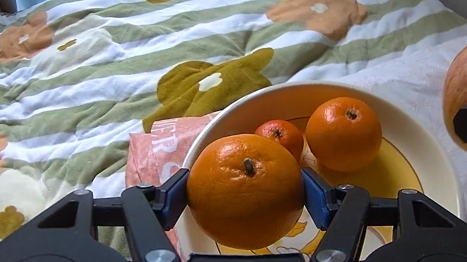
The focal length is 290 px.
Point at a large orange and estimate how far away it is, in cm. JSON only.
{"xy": [245, 190], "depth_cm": 11.6}
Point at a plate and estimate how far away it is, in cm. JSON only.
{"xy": [442, 161], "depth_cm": 18.0}
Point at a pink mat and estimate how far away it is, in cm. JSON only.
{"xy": [159, 149], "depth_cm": 23.0}
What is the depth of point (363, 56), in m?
0.632
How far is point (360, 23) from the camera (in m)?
0.725
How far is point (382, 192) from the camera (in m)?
0.195
